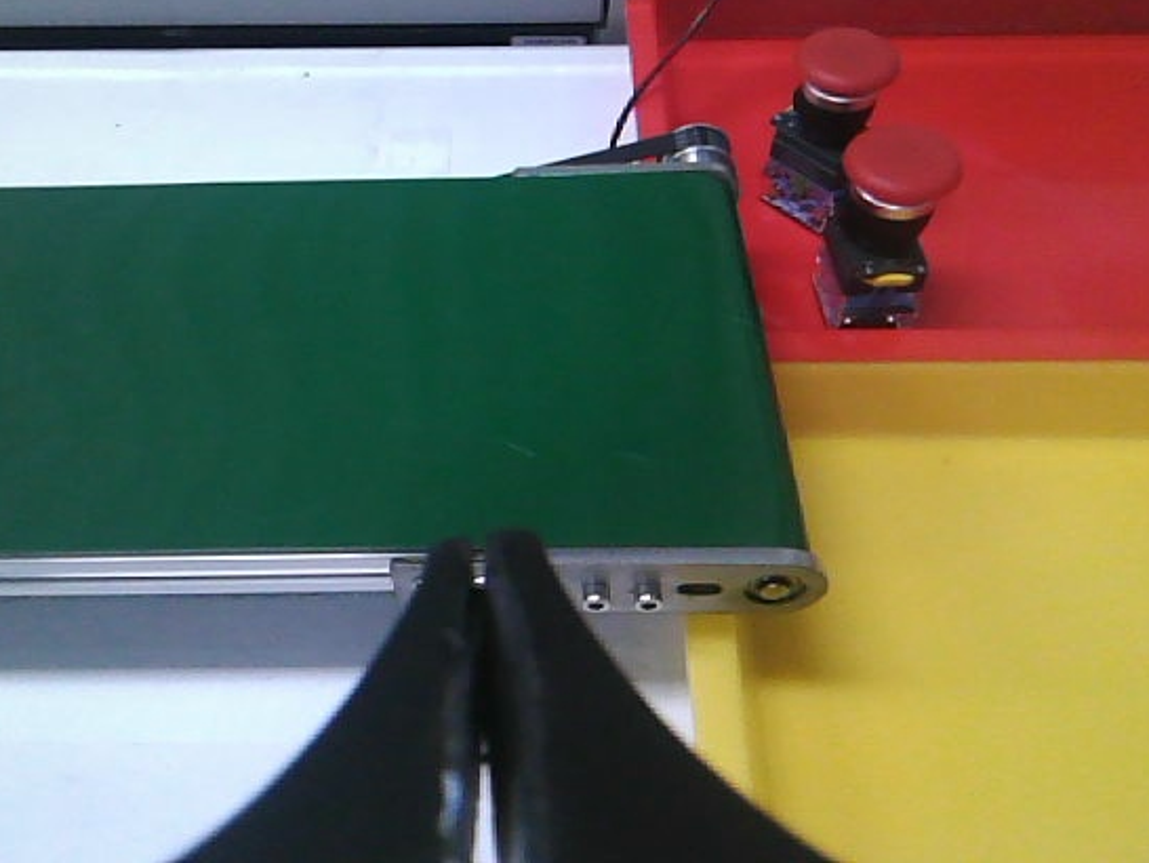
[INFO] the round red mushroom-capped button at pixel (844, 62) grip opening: 36 millimetres.
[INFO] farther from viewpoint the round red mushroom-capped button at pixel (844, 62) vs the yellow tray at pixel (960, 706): The round red mushroom-capped button.
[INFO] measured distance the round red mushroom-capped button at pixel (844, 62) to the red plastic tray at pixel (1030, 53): 183 millimetres.
